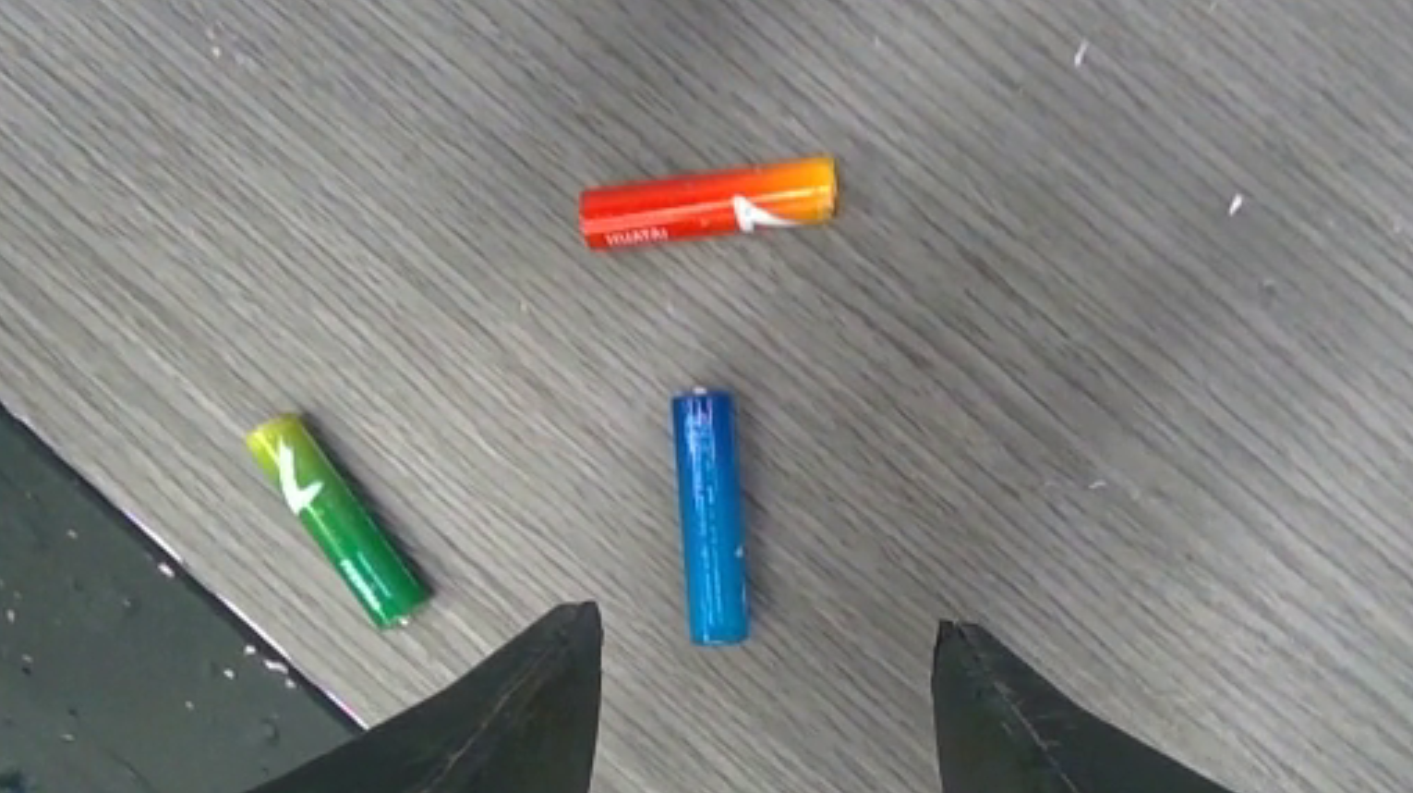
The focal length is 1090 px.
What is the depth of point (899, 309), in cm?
18.1
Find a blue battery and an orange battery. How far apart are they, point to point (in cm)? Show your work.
Blue battery: at (713, 553), depth ≈ 18.2 cm
Orange battery: at (788, 192), depth ≈ 17.2 cm
Difference in the image plane ≈ 5.9 cm
Depth difference = 18.2 - 17.2 = 1.0 cm
Straight-line distance = sqrt(difference in the image plane^2 + depth difference^2) = sqrt(5.9^2 + 1.0^2) = 6.0 cm
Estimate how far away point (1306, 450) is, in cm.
17.5
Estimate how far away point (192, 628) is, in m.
0.206
